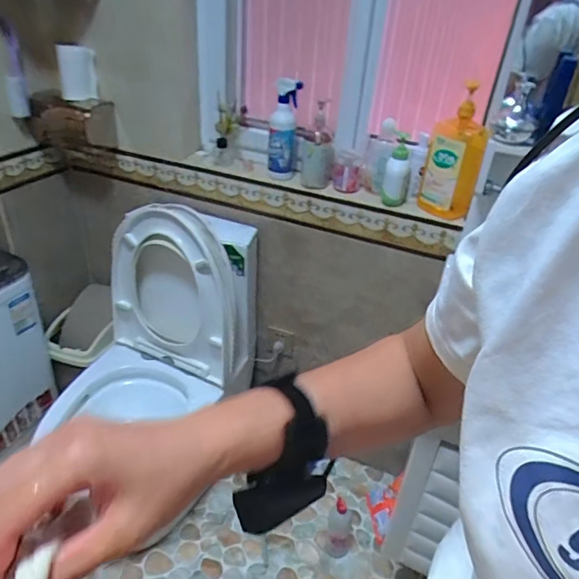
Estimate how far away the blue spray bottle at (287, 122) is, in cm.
119.0
